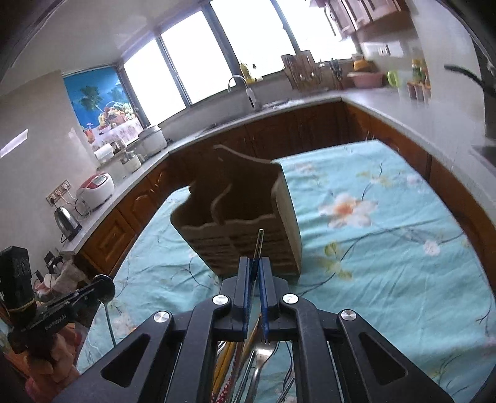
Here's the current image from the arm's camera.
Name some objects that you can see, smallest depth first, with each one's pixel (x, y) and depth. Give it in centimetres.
- metal fork: [263, 350], 18.7 cm
- white rice cooker: [99, 188], 99.4 cm
- pink plastic basin: [363, 80], 104.8 cm
- chrome faucet: [256, 105], 152.6 cm
- white rice cooker: [153, 140], 171.4 cm

